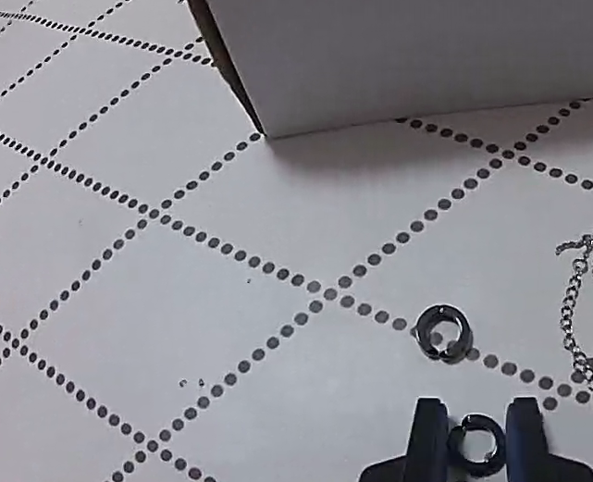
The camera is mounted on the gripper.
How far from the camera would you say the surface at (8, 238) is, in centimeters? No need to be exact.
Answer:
19cm.
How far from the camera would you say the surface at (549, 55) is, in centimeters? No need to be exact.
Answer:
14cm.
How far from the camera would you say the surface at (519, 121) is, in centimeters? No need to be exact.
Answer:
15cm.
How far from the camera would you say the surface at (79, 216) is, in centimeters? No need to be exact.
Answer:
18cm.
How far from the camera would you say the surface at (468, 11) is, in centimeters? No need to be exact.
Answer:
12cm.
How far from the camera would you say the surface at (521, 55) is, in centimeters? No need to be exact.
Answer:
14cm.
